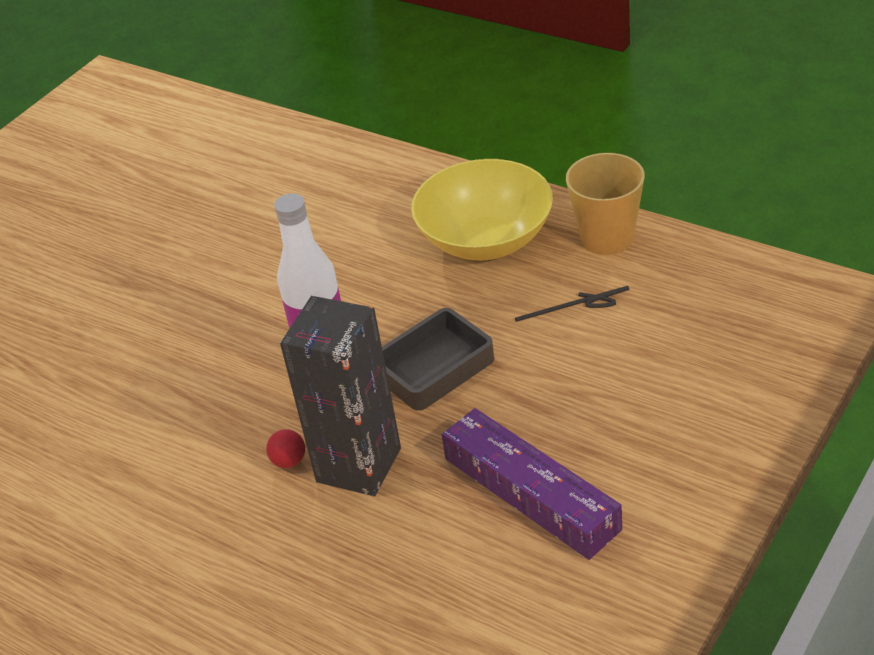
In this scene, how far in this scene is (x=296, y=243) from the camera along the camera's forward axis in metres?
1.405

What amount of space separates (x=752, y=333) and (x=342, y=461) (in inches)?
18.44

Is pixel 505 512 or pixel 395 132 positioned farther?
pixel 395 132

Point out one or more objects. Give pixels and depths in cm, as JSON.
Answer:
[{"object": "ball", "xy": [285, 448], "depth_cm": 141.7}]

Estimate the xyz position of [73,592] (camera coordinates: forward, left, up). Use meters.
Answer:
(1.357, 0.350, -0.256)

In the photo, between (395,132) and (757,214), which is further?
(395,132)

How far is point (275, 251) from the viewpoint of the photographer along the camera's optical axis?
5.594 feet

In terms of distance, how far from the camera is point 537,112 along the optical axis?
298.5cm

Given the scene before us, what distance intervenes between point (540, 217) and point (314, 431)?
0.439m

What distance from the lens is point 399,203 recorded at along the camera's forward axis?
5.733ft

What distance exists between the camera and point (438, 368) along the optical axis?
1.522 metres

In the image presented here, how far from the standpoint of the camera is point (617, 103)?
2.976 m

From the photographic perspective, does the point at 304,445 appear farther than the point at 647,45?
No

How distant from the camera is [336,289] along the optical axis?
4.784 feet

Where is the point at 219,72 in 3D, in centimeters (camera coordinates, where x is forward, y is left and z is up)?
(324.3, 50.2, 58.9)

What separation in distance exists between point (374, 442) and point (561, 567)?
219 mm

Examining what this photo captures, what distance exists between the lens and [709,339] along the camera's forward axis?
151.3 centimetres

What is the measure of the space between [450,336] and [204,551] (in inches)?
14.47
